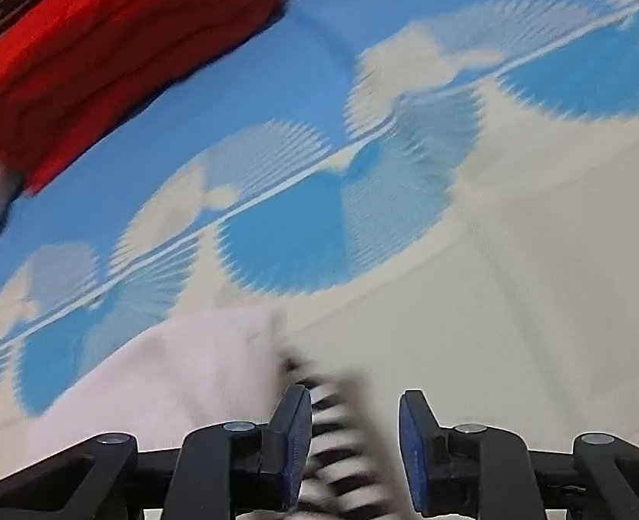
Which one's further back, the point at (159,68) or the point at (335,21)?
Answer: I think the point at (159,68).
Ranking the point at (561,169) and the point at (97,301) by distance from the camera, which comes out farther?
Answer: Farther: the point at (97,301)
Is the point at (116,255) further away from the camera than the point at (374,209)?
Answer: yes
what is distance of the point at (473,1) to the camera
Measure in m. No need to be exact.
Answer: Roughly 0.59 m from the viewpoint.
